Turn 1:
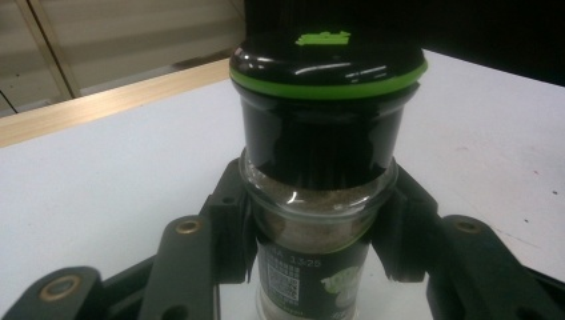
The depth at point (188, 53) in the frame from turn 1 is 1405 mm.
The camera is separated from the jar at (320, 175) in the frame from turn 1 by 55 mm.
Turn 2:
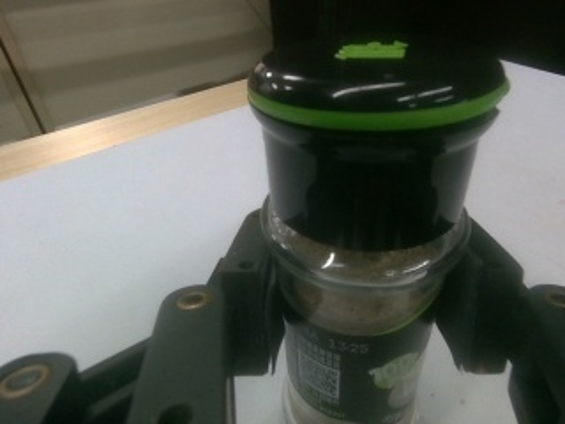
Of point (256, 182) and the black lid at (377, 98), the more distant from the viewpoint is point (256, 182).
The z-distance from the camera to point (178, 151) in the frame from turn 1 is 227 mm.
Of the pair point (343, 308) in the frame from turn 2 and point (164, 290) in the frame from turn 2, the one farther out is point (164, 290) in the frame from turn 2.
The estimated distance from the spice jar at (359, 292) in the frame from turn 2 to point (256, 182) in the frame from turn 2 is 184 mm.
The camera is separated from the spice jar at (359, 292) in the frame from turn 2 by 59 mm.
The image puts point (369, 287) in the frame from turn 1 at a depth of 148 mm.
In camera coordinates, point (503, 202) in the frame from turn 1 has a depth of 198 mm.
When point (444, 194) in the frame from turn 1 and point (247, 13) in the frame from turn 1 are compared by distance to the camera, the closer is point (444, 194) in the frame from turn 1.
